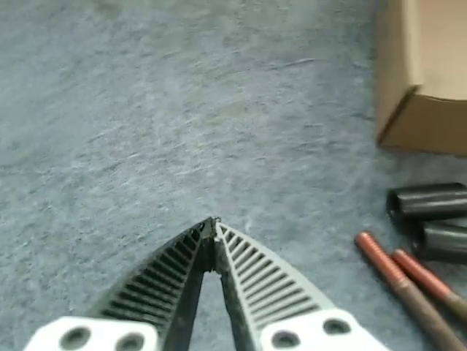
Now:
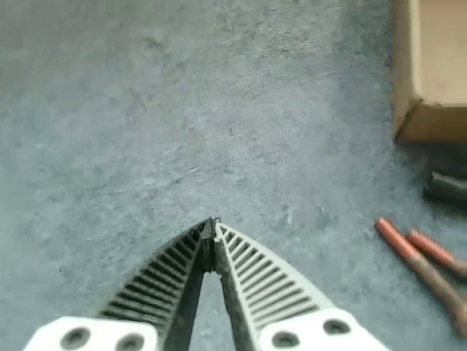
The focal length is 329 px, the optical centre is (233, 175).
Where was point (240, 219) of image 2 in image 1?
[186, 222]
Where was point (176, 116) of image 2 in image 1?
[120, 91]
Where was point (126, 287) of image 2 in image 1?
on the gripper
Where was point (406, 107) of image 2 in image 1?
[398, 97]
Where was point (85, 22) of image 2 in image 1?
out of view
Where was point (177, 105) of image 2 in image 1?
[124, 78]
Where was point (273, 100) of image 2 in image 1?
[240, 84]
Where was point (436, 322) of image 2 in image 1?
out of view
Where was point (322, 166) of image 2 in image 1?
[292, 164]
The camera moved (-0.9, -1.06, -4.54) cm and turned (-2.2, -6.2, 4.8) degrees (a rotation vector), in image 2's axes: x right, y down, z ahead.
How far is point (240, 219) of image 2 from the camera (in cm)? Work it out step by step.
In image 1: (186, 222)
Lens distortion: small
With the camera's turn undone = (186, 222) rotated by (2.2, 6.2, -4.8) degrees = (226, 211)
Parallax in x = 226 - 240 = -14 px
Pixels from centre = 226 - 233 = -7 px
Depth = (focal length * move right - pixels from centre * move ahead) / parallax = (329 * (-0.9) - (-7) * (-4.54)) / (-14) = (-296.1 - 31.78) / (-14) = -327.88 / (-14) = 23.4 cm
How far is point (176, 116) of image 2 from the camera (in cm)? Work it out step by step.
In image 1: (120, 91)
Lens distortion: small
With the camera's turn undone = (120, 91) rotated by (2.2, 6.2, -4.8) degrees = (151, 88)
Parallax in y = 88 - 116 = -28 px
Pixels from centre = 88 - 175 = -87 px
Depth = (focal length * move down - pixels from centre * move ahead) / parallax = (329 * (-1.06) - (-87) * (-4.54)) / (-28) = (-348.74 - 394.98) / (-28) = -743.72 / (-28) = 26.6 cm
